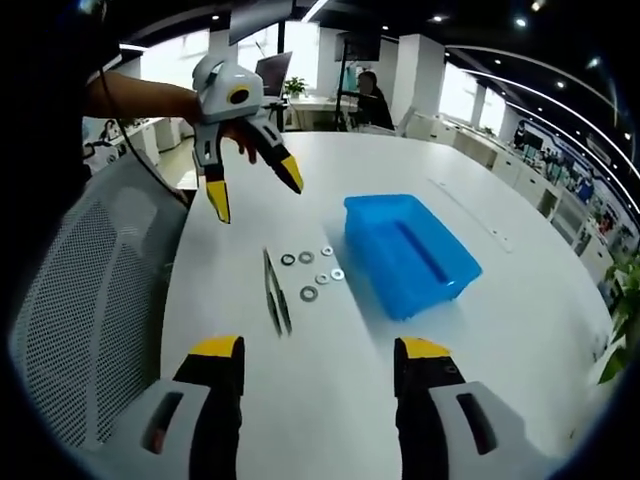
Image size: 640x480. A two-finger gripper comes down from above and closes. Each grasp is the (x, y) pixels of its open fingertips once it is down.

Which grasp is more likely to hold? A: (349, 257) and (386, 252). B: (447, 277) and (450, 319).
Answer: A

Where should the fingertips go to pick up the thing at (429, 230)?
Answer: [[330, 228], [380, 240]]

